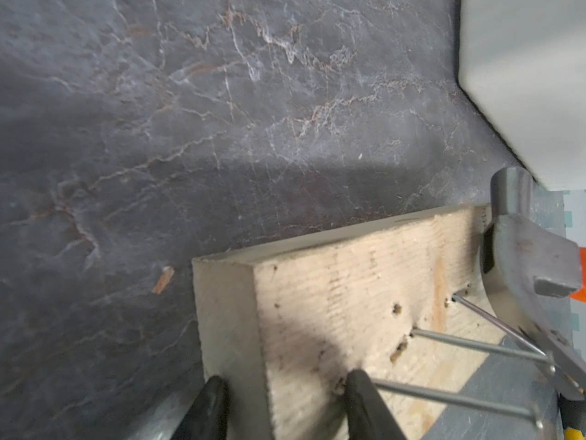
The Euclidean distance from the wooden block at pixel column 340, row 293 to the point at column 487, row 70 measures 24.6 centimeters.
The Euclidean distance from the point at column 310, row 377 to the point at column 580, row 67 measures 26.9 centimeters.
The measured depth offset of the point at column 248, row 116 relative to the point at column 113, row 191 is 3.4 centimeters.
